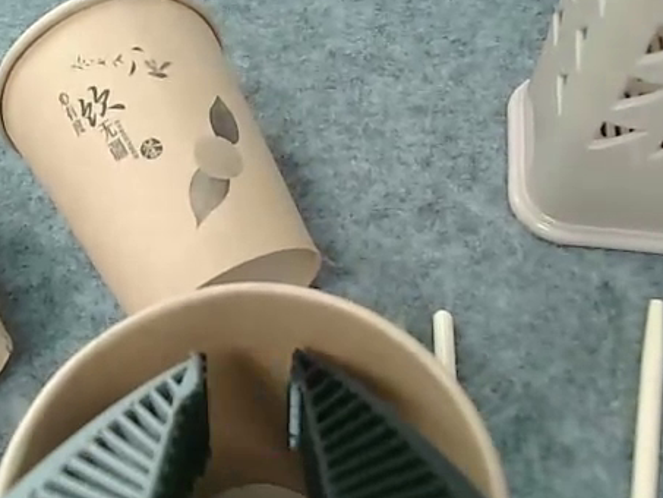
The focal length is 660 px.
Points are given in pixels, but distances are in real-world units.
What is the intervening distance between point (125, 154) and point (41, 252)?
0.08 metres

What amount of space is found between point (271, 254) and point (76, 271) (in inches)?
3.51

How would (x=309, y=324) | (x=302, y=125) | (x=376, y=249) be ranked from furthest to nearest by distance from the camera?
1. (x=302, y=125)
2. (x=376, y=249)
3. (x=309, y=324)

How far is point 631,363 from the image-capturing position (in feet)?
0.67

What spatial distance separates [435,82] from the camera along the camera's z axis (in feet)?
0.86

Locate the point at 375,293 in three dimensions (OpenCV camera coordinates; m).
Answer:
(0.014, 0.014, 0.215)

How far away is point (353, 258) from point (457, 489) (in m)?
0.14

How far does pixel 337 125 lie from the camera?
0.25 m

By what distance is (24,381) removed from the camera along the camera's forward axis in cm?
19.7

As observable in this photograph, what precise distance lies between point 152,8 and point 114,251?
0.228ft

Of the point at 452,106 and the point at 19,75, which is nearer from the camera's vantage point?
the point at 19,75

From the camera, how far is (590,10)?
0.18 metres

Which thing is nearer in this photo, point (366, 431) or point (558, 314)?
point (366, 431)

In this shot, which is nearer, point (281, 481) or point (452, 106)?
point (281, 481)

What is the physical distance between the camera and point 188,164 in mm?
162

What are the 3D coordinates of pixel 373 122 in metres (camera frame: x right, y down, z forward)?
(0.016, -0.048, 0.251)

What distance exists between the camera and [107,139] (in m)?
0.17

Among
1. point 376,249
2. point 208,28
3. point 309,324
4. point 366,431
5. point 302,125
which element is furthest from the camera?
point 302,125

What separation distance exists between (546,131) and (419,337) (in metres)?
0.07

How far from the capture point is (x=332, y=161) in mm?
241

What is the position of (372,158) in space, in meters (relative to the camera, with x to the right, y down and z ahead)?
(0.015, -0.033, 0.242)

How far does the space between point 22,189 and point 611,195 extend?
19.7 cm

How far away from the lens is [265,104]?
0.835 ft
